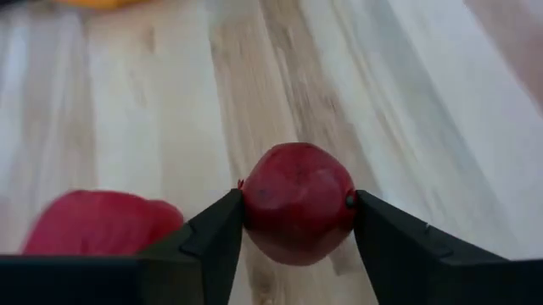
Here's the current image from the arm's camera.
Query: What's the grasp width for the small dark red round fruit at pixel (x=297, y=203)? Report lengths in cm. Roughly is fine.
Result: ~4 cm.
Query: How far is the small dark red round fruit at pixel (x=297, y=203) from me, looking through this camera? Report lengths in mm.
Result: ~92 mm.
